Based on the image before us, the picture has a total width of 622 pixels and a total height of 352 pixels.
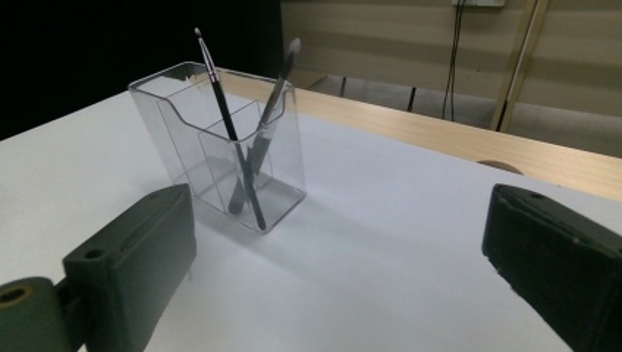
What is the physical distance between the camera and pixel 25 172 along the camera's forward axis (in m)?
0.347

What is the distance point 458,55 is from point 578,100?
17.58 inches

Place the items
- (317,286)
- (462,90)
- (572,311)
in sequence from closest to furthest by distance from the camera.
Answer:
(572,311) → (317,286) → (462,90)

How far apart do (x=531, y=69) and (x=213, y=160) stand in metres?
1.338

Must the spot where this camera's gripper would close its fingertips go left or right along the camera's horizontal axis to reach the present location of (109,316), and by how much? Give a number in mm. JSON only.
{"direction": "left", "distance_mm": 46}

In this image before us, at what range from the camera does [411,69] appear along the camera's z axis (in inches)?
53.95

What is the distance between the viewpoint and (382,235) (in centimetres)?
23.4

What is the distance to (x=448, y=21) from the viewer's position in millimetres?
1192

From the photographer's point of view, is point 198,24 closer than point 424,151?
No

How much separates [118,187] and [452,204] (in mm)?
307

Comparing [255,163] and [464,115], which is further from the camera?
[464,115]

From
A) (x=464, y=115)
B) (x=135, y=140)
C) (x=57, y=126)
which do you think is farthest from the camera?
(x=464, y=115)

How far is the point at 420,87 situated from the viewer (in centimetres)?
139.5

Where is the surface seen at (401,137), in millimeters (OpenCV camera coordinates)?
(107, -45, 375)

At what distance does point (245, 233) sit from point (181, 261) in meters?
0.167

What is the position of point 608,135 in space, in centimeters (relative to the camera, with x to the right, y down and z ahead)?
(126.8, -17.0, 135.0)

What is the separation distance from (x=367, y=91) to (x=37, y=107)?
167.4 cm

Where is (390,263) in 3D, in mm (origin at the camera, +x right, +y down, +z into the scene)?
(54, 59, 215)

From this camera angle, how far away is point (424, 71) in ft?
4.414

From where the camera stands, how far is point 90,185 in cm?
31.6

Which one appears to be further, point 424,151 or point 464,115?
point 464,115

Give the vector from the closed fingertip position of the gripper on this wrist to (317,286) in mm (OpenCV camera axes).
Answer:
(-4, 65, 94)

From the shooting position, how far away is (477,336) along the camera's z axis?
0.173m

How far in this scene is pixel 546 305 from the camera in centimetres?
7.2

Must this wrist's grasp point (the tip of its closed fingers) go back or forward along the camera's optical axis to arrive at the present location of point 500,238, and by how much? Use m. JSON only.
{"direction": "back", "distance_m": 0.029}

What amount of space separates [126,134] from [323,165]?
26.2cm

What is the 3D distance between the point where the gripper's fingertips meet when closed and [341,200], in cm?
15.6
